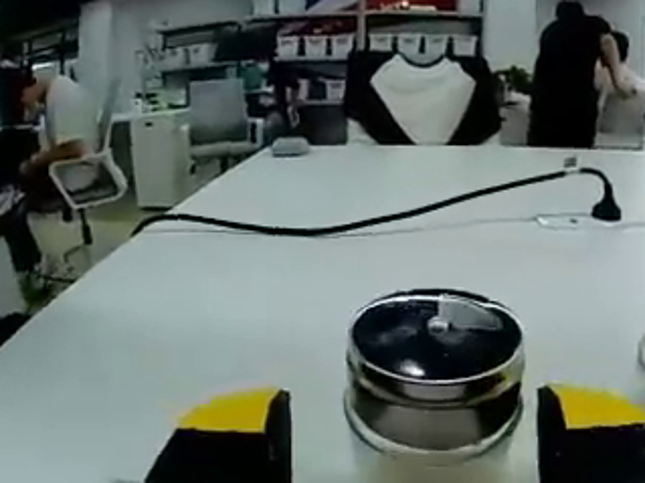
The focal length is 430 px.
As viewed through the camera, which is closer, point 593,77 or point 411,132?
point 411,132

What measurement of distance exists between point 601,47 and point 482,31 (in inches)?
117.47

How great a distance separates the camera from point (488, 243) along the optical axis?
14.51 inches

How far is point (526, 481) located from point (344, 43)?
16.636 feet

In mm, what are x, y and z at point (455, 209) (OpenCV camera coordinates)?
(155, -37, 477)

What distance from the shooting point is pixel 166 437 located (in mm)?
175

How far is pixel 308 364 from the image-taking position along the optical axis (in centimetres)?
22.7

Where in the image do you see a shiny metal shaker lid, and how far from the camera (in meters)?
[433,423], 0.080 meters

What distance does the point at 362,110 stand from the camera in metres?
1.11

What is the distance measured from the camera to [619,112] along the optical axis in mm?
1806

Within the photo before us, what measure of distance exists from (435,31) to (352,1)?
3.676 feet

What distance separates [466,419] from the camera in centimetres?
7.8

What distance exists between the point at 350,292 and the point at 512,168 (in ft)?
1.72

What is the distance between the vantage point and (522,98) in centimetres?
255.7

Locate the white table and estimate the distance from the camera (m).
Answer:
(263, 281), 0.328 m

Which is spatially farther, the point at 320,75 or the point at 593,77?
the point at 320,75

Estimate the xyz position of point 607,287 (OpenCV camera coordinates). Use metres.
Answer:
(0.210, 0.040, 0.265)

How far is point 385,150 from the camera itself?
92.1 cm

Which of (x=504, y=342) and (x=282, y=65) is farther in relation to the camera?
(x=282, y=65)
